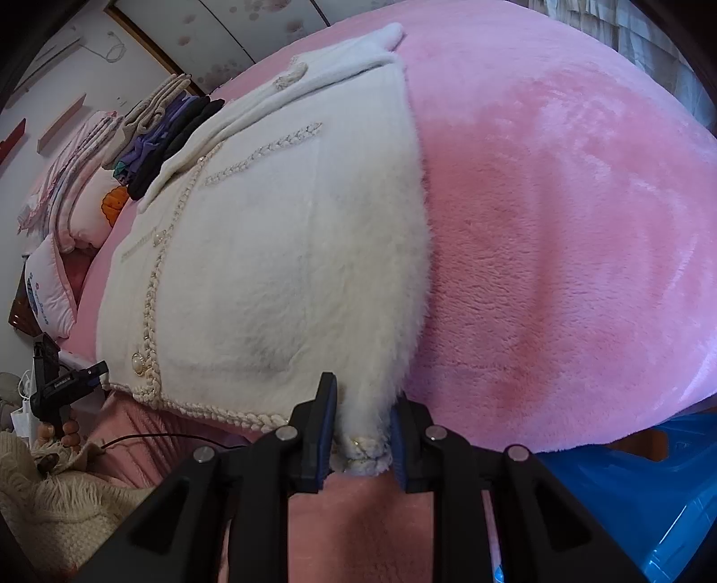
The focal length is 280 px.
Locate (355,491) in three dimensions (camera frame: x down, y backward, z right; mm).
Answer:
(113, -142, -3)

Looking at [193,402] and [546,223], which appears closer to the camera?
[546,223]

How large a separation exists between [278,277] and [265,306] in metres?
0.017

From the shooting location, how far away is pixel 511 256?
0.100 meters

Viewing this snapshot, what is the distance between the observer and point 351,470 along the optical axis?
0.301 ft

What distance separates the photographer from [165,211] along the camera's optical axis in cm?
27.2

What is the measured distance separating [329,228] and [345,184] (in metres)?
0.029

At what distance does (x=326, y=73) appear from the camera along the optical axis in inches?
8.86

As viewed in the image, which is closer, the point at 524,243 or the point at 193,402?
the point at 524,243

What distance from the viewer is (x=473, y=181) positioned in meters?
0.115

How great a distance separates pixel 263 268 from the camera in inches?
5.87

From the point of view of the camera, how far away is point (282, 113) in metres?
0.238

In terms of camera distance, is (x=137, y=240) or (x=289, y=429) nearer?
(x=289, y=429)

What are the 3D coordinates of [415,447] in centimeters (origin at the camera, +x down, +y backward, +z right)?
(4.1, -7.2, 1.6)

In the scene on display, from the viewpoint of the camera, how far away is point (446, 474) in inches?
2.28

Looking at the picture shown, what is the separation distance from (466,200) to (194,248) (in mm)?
201

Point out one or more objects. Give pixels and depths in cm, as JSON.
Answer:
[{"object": "pink blanket", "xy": [560, 224], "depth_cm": 9.0}, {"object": "braided hem", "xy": [222, 414], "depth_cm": 15.1}]

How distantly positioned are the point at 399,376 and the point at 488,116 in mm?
158
